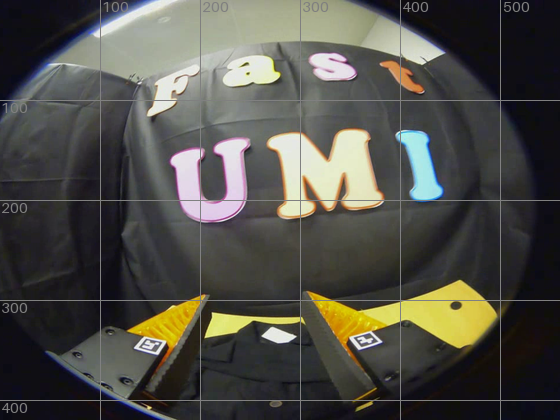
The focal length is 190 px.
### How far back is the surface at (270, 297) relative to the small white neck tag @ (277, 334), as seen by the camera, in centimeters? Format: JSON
{"result_cm": 23.3}

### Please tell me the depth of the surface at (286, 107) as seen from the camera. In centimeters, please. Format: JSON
{"result_cm": 59.9}

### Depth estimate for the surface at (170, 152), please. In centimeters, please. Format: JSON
{"result_cm": 63.1}

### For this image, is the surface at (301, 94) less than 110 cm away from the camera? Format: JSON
{"result": true}

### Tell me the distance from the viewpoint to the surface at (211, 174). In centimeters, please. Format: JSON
{"result_cm": 62.0}

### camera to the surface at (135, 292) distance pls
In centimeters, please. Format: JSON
{"result_cm": 62.9}

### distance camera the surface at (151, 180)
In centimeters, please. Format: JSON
{"result_cm": 63.1}

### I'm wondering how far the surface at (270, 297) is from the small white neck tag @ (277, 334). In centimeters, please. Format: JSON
{"result_cm": 23.6}

